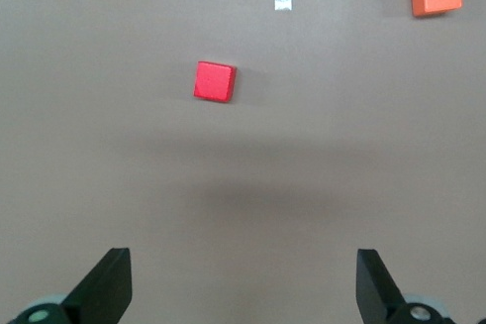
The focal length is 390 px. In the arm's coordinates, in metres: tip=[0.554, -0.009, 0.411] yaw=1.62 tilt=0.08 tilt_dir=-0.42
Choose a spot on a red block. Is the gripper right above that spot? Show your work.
Red block: at (215, 81)
Where the gripper would land: (272, 111)
Offset right in the image ~ -0.076 m
Offset up in the image ~ 0.049 m
Image right, in the arm's axes = (cos(yaw), sin(yaw)) = (cos(1.62), sin(1.62)) = (-0.049, 0.999)
Image up, in the arm's axes = (-sin(yaw), cos(yaw)) = (-0.999, -0.049)
Move = offset right * image right + offset up * image up = -0.076 * (-0.049, 0.999) + 0.049 * (-0.999, -0.049) = (-0.045, -0.078) m
New position = tip + move = (0.554, -0.009) + (-0.045, -0.078) = (0.509, -0.087) m
Length of the move = sqrt((-0.045)**2 + (-0.078)**2) = 0.090 m
Lined up (within 0.02 m)? 0.090 >= 0.02, so no
